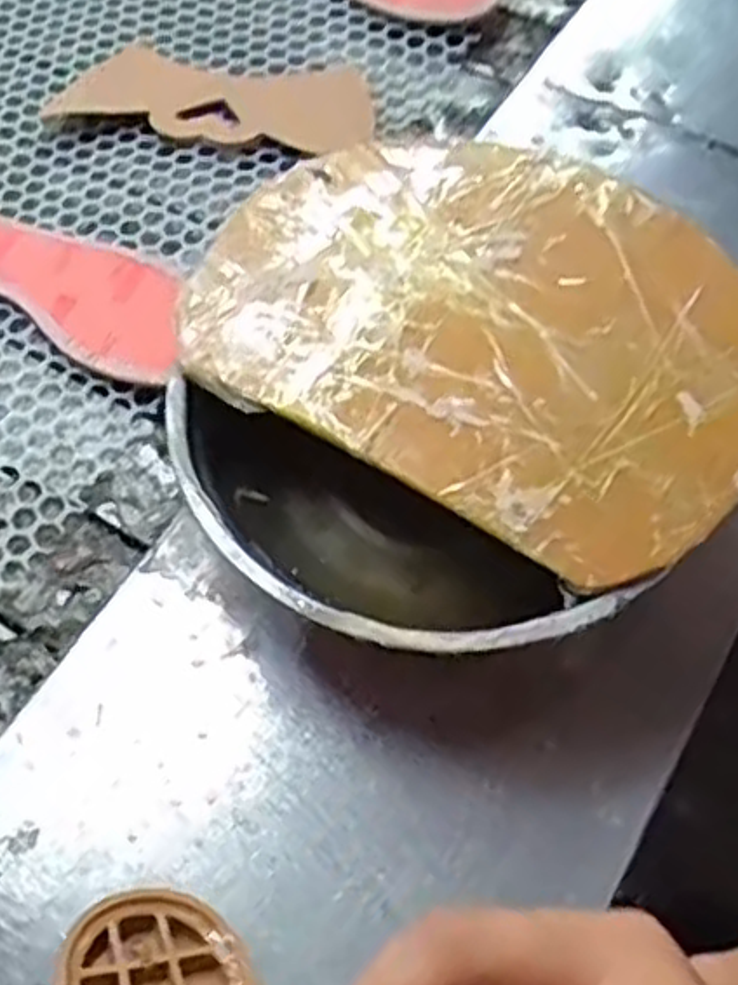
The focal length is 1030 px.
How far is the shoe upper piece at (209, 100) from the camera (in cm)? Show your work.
Edges: (48, 102), (374, 135)
Actual size ~ 21.0 cm
Size in pixels = sqrt((374 - 48)**2 + (135 - 102)**2) = 328 px
Depth = focal length * actual size / size in pixels = 1030 * 21.0 / 328 = 65.9 cm
